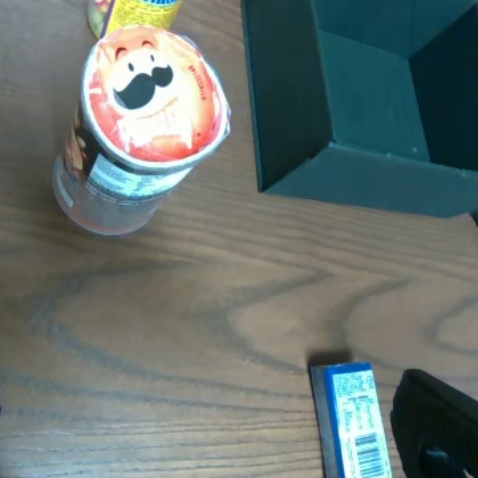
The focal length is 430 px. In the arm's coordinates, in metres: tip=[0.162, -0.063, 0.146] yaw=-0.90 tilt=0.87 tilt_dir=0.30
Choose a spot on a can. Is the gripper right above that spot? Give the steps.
Can: pixel (152, 118)
Where the gripper would land: (70, 389)
Error right in the image ≈ 0.011 m
Error up in the image ≈ 0.117 m
Image right, in the arm's axes = (cos(yaw), sin(yaw)) = (cos(-0.90), sin(-0.90)) = (0.622, -0.783)
Image up, in the arm's axes = (-sin(yaw), cos(yaw)) = (0.783, 0.622)
Move = error right × image right + error up × image up = 0.011 × (0.622, -0.783) + 0.117 × (0.783, 0.622) = (0.098, 0.064) m
New position = tip + move = (0.162, -0.063) + (0.098, 0.064) = (0.260, 0.001) m
Distance to move = √(0.098² + 0.064²) = 0.117 m
Lined up (within 0.02 m)? 0.117 ≥ 0.02, so no
